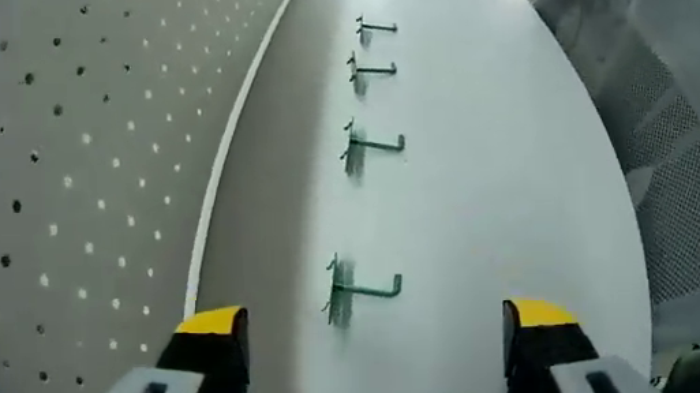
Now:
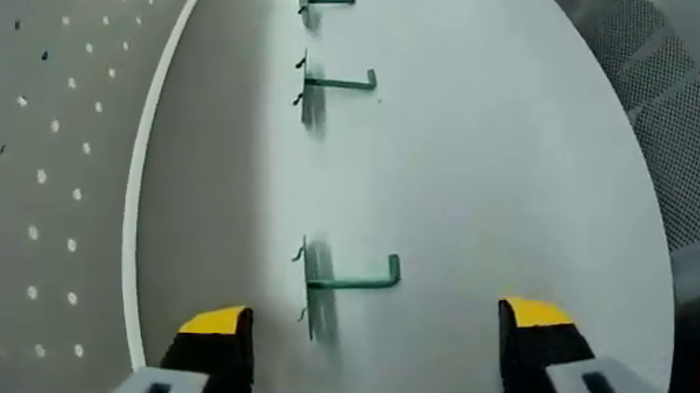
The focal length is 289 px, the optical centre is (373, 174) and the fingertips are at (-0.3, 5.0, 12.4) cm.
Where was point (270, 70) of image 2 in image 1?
[325, 126]
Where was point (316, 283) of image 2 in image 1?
[339, 285]
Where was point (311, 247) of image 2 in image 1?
[341, 264]
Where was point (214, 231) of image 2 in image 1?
[269, 243]
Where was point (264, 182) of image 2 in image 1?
[312, 211]
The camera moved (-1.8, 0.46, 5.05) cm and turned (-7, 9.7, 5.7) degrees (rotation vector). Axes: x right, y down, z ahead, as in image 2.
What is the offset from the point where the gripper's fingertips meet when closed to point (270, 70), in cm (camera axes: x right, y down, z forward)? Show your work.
In image 1: (325, 126)
Lens distortion: too large to triangulate
Depth by eye ≈ 16.7 cm
Right of the camera ≈ -6.5 cm
Down from the camera ≈ -6.7 cm
From the fingertips = (right, down, depth) - fingertips = (-6.5, -6.7, 16.7) - (-0.3, 5.0, 12.4) = (-6.2, -11.7, 4.3) cm
Would the fingertips close on that exact spot? no
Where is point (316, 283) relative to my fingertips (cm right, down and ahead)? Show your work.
In image 1: (339, 285)
Lens distortion: too large to triangulate
Depth by eye ≈ 12.3 cm
Right of the camera ≈ -2.6 cm
Down from the camera ≈ 4.9 cm
From the fingertips = (right, down, depth) - fingertips = (-2.6, 4.9, 12.3) - (-0.3, 5.0, 12.4) = (-2.3, -0.1, -0.1) cm
Would the fingertips close on that exact spot? maybe
